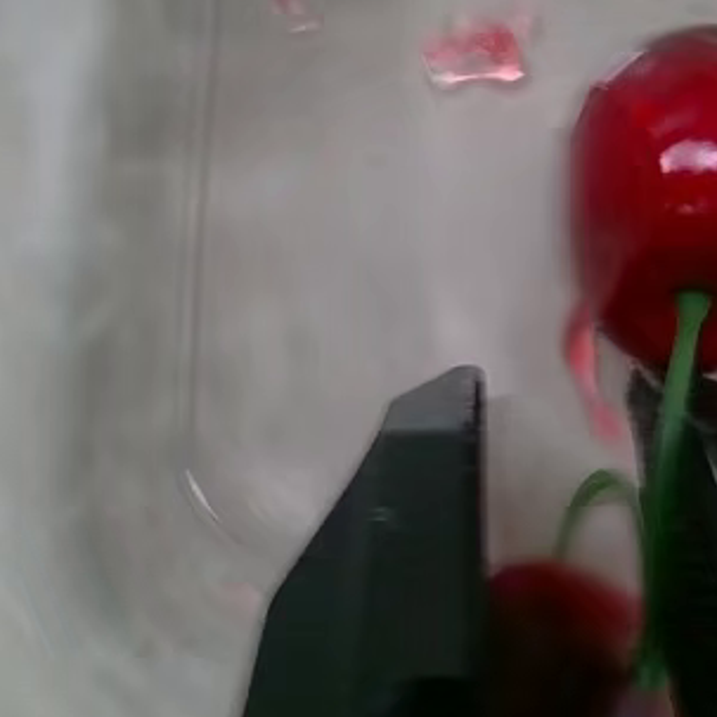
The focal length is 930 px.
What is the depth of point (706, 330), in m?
0.09
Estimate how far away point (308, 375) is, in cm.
10.8
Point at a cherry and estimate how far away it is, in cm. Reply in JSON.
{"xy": [708, 150], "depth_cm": 8.7}
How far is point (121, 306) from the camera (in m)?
0.11
